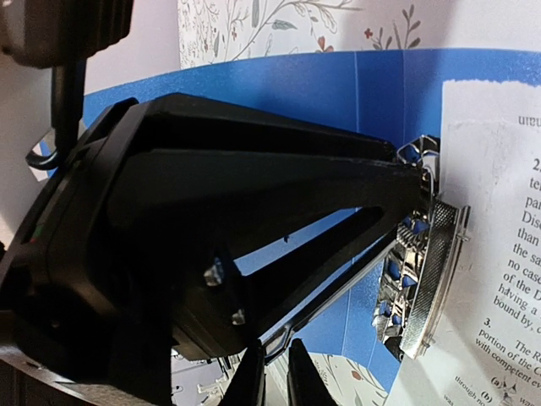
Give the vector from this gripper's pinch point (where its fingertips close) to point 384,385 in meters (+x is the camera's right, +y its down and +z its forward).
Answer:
(0.059, 0.045, 0.031)

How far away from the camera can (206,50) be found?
0.984 ft

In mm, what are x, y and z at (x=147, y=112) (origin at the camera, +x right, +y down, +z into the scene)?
(-36, -26, 75)

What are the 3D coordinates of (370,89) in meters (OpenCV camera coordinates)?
(0.034, -0.038, 0.090)

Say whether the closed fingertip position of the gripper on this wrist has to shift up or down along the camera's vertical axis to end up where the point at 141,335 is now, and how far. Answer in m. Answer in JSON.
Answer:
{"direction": "up", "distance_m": 0.023}

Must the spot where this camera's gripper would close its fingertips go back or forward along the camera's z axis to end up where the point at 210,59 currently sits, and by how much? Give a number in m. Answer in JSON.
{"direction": "forward", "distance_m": 0.201}

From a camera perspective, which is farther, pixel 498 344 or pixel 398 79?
pixel 398 79

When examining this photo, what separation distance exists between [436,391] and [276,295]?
0.08 metres

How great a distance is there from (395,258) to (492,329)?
0.04 meters

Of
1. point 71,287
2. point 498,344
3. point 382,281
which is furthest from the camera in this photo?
point 382,281

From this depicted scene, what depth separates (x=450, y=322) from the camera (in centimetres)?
7.8

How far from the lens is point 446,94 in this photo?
0.07 metres

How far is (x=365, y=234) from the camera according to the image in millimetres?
81

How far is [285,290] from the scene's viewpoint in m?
0.08

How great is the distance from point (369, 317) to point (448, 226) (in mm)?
69

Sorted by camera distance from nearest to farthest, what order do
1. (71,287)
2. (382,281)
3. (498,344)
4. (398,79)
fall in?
1. (71,287)
2. (498,344)
3. (398,79)
4. (382,281)

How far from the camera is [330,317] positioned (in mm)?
139

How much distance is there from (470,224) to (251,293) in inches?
2.67

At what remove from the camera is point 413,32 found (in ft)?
0.24

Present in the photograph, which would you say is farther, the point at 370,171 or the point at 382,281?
the point at 382,281

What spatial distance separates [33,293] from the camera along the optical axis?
0.122 feet

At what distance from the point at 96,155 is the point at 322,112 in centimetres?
7.4

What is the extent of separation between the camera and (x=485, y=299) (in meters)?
0.07

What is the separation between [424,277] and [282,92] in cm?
8.0

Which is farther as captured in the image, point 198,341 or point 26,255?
point 198,341

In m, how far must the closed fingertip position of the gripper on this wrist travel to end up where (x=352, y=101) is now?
0.09

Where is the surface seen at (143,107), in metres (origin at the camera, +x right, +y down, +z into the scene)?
(-0.039, -0.028, 0.078)
